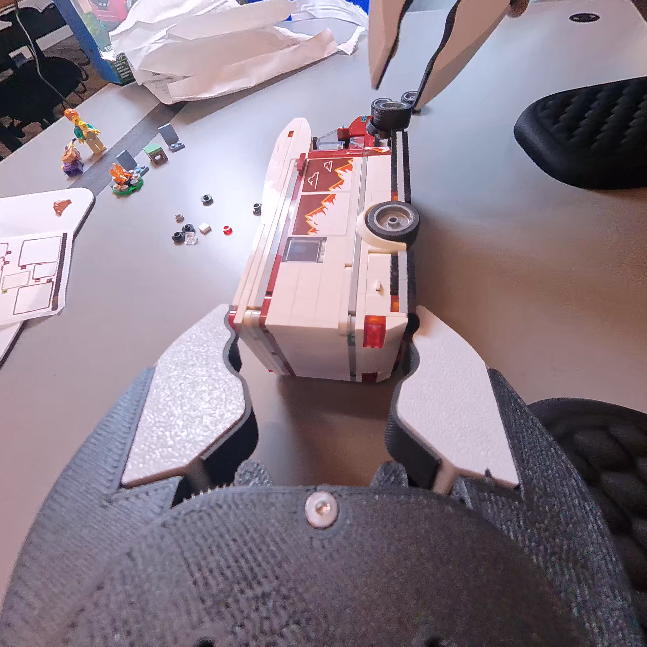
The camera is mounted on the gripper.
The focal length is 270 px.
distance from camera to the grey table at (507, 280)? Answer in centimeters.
18.4 centimeters
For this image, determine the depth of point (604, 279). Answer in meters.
0.176 meters
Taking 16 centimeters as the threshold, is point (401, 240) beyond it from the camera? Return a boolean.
false
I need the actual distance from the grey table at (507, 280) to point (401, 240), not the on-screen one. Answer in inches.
4.4 inches
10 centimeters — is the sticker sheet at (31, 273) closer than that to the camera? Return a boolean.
false
